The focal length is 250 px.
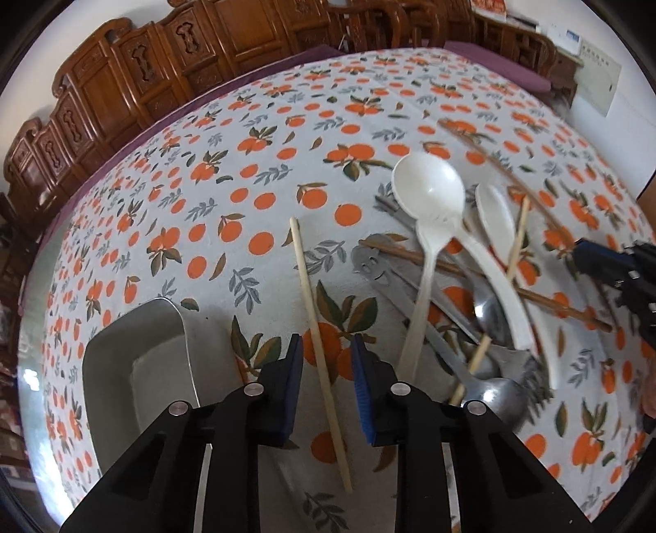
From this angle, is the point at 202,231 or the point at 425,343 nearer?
the point at 425,343

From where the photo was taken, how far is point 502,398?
0.101 metres

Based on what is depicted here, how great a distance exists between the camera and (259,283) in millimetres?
177

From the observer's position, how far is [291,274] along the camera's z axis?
176 millimetres

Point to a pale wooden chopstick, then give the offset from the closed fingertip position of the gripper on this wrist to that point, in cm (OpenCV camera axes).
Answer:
(309, 300), offset (-1.2, -2.1, 3.4)

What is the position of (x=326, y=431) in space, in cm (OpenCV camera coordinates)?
(0.0, 8.9, 12.8)

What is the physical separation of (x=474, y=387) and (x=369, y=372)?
0.072 m

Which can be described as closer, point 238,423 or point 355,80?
point 238,423

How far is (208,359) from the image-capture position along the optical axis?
12.0cm

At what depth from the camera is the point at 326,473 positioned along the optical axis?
0.116 metres

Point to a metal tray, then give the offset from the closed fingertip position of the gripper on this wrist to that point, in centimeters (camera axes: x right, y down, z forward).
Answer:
[135,361], offset (-16.4, 3.6, 3.1)

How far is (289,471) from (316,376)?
66 millimetres

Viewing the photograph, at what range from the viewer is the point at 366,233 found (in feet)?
0.586

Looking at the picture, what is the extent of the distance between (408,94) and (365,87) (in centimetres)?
6.4

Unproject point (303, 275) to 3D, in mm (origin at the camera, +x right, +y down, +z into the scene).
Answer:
(-17, -2, 172)

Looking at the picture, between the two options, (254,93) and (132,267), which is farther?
(254,93)

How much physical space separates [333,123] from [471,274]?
0.735 ft

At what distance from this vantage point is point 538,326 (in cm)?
12.1

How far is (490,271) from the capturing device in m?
0.128
